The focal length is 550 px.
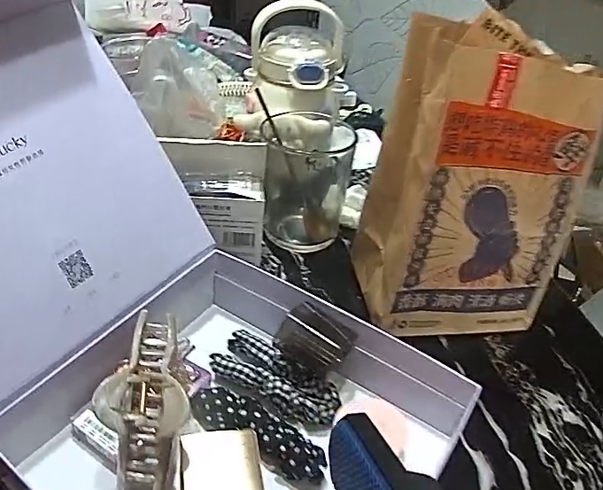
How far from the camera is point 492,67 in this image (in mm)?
311

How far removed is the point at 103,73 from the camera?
36.2 centimetres

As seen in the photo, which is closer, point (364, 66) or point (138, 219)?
point (138, 219)

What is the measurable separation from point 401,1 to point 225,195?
0.562 meters

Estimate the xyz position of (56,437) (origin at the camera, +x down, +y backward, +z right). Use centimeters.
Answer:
(12.8, -31.5, -15.6)

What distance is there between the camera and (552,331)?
1.529 feet

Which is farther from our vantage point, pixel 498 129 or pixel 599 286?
pixel 599 286

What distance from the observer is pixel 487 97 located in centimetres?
32.3

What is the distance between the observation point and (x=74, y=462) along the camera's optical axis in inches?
11.97

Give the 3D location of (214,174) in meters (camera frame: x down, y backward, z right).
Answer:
(-0.060, -0.456, -0.073)

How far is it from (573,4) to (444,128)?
7.236 feet

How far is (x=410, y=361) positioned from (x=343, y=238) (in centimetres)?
20.2

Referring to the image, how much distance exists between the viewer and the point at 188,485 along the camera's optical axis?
270 mm

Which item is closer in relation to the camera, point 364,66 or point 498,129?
point 498,129

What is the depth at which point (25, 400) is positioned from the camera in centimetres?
28.0

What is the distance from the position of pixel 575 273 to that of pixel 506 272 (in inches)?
54.16

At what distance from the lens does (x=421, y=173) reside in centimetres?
35.2
